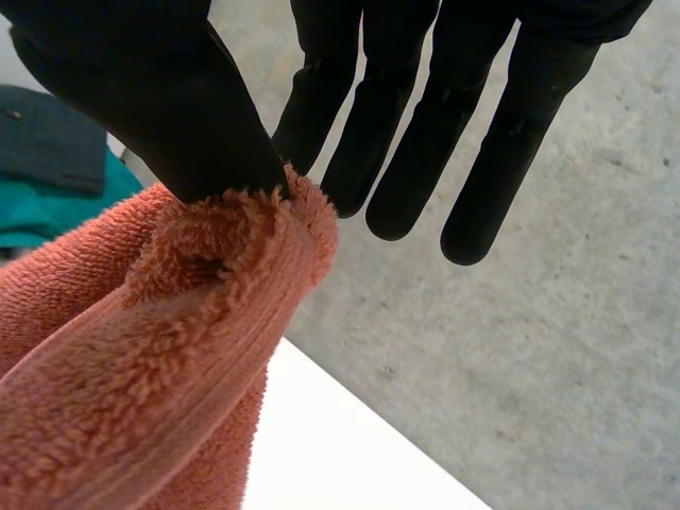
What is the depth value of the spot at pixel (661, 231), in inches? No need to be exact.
24 in
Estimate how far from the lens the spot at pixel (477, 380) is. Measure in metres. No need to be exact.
0.69 m
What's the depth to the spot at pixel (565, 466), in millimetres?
641 mm
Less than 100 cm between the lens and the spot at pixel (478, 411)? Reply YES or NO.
YES
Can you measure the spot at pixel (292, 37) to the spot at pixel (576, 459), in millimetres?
909 mm
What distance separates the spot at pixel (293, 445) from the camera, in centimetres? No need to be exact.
52 cm
